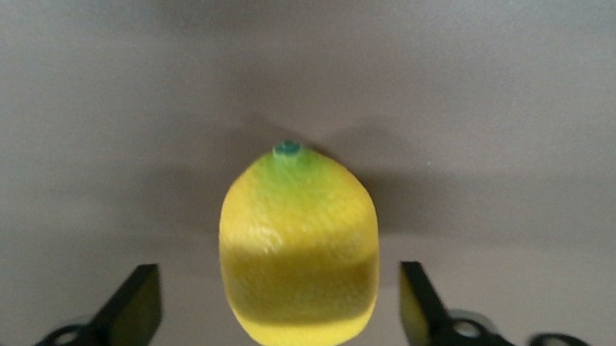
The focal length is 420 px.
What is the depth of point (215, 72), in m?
0.17
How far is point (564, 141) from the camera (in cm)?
15.9
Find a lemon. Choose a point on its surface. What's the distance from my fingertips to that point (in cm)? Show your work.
Where the fingertips would meet: at (280, 270), depth ≈ 16.4 cm
Lemon: at (297, 228), depth ≈ 13.3 cm
Ahead = object depth − fingertip depth = 13.3 − 16.4 = -3.1 cm
Right of the fingertips ≈ 0.7 cm
Down from the fingertips ≈ -2.4 cm
Distance = √(ahead² + right² + down²) = √((-3.1)² + 0.7² + (-2.4)²) = 4.0 cm
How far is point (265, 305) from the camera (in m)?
0.14
